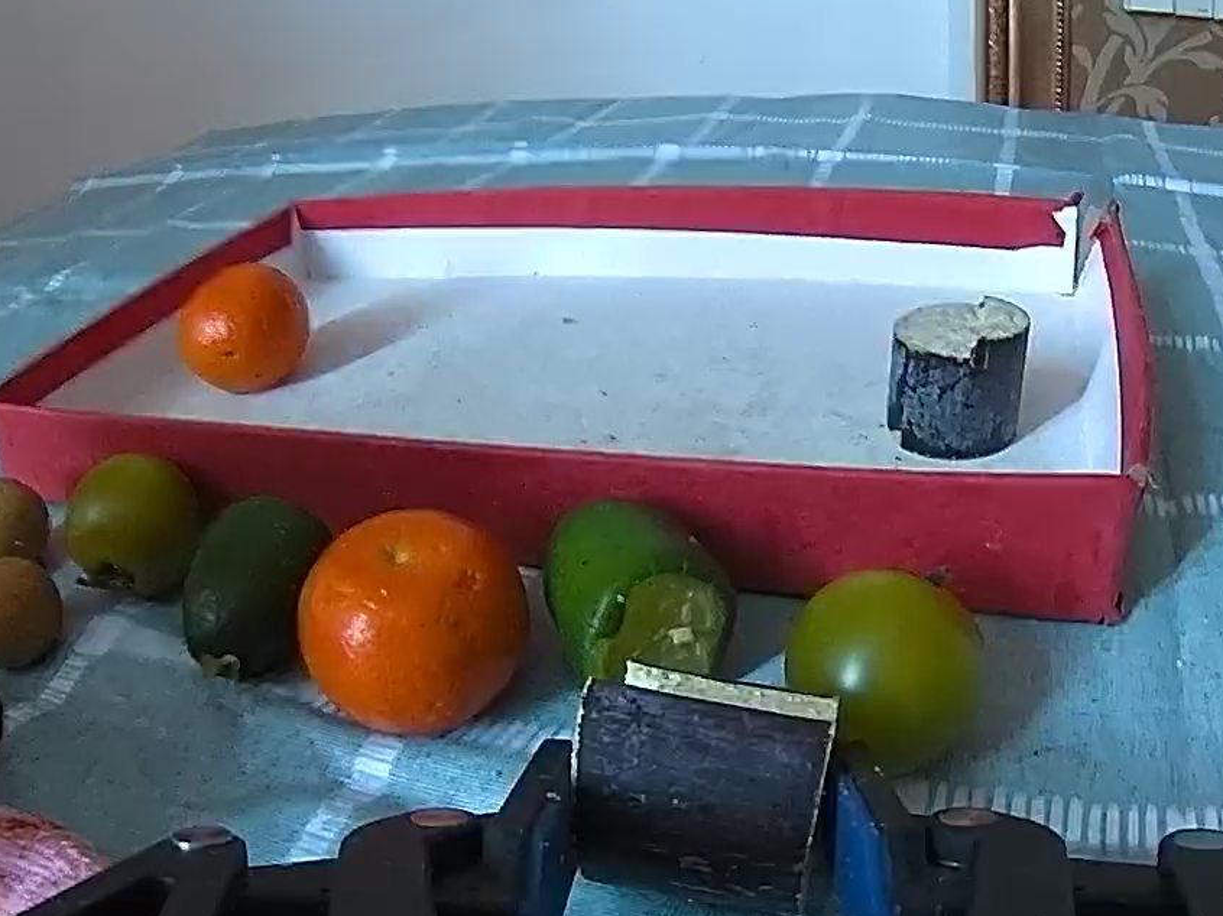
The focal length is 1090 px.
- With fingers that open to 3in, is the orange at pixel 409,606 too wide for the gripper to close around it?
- No.
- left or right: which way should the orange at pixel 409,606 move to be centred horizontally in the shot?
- Right.
